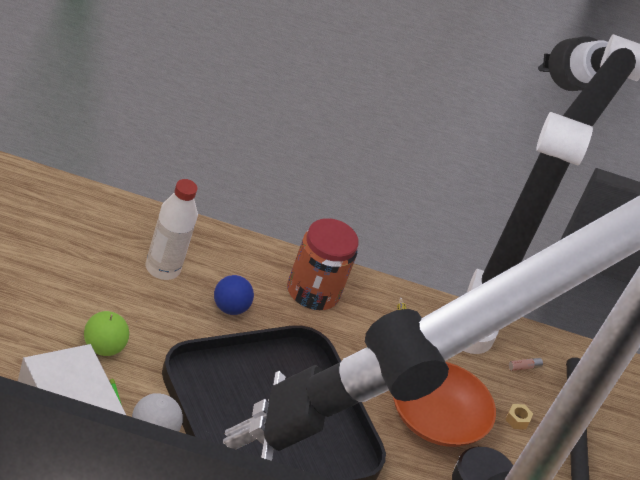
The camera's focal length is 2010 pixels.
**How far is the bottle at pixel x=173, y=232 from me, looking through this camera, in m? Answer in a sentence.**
From the lens, the bottle at pixel x=173, y=232 is about 2.80 m away.

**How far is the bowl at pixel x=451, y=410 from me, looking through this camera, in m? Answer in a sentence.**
From the lens, the bowl at pixel x=451, y=410 is about 2.83 m away.

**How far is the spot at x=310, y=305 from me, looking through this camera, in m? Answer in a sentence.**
From the lens, the spot at x=310, y=305 is about 2.89 m away.

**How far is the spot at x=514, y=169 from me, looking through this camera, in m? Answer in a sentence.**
From the lens, the spot at x=514, y=169 is about 4.56 m away.

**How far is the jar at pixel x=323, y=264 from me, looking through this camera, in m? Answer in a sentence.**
From the lens, the jar at pixel x=323, y=264 is about 2.83 m away.

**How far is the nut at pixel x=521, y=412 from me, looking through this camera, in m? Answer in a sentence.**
From the lens, the nut at pixel x=521, y=412 is about 2.86 m away.

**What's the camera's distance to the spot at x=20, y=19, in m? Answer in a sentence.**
Along the camera's viewing axis, the spot at x=20, y=19 is 4.48 m out.

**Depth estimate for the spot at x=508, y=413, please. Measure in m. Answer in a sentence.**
The camera is separated from the spot at x=508, y=413 by 2.85 m.

